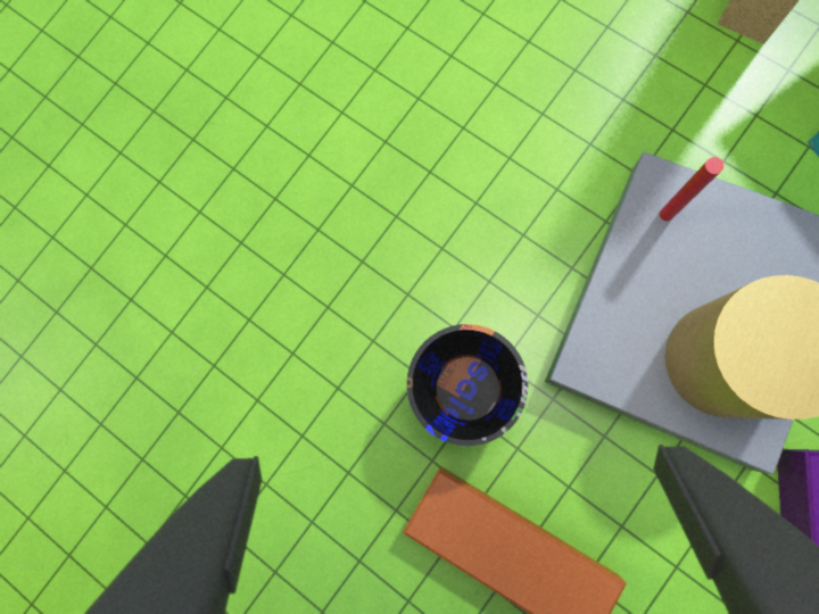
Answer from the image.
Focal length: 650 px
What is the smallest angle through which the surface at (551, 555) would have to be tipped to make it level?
0 degrees

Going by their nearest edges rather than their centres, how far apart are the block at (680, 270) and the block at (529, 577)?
0.06 metres

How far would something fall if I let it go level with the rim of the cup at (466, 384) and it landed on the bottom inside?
0.05 metres

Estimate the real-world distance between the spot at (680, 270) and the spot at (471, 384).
0.11 metres

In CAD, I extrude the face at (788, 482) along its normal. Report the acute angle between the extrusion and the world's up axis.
90 degrees

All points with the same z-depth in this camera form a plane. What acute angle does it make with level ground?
11 degrees

